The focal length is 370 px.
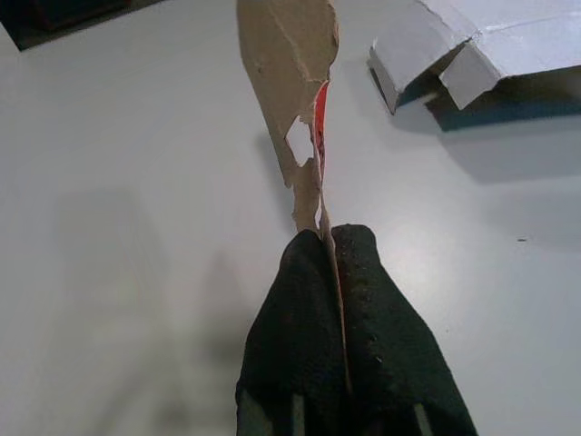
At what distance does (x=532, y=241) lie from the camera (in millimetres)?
177

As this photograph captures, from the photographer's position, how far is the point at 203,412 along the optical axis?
0.14 m

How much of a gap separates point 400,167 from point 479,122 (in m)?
0.07

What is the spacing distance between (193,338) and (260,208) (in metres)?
0.08

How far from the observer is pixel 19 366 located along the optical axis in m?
0.16

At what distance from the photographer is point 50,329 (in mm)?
174

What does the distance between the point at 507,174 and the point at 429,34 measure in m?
0.13

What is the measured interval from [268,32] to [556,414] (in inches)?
6.22

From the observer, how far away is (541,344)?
0.14 m

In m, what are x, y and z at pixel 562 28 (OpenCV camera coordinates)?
(0.164, -0.115, 0.225)

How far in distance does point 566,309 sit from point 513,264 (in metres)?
0.03

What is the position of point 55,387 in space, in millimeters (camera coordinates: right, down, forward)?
(-99, 70, 153)

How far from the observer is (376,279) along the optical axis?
0.07 meters

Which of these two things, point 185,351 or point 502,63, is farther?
point 502,63

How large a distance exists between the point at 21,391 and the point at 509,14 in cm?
33.9

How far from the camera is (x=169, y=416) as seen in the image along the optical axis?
0.466 ft

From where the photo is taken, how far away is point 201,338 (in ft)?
0.54

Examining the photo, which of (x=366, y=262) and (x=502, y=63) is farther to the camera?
(x=502, y=63)

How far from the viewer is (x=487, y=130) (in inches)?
9.49

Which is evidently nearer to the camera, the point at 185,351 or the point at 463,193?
the point at 185,351

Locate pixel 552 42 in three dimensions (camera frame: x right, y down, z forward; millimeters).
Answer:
(155, -105, 221)

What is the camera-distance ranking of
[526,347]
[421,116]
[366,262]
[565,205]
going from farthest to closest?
1. [421,116]
2. [565,205]
3. [526,347]
4. [366,262]

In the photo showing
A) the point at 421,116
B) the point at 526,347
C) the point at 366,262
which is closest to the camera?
the point at 366,262
